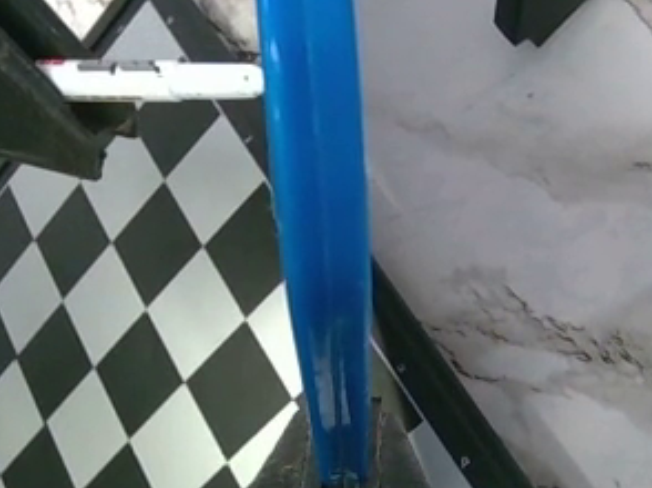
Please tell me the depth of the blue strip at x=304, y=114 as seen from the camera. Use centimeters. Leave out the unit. 8.3
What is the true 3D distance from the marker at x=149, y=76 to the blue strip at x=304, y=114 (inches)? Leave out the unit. 5.7
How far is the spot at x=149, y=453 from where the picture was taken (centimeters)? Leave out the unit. 32.4
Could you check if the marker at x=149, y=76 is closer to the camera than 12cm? no
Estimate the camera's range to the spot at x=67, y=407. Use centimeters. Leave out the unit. 35.6
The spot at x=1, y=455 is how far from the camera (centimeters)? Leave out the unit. 37.6
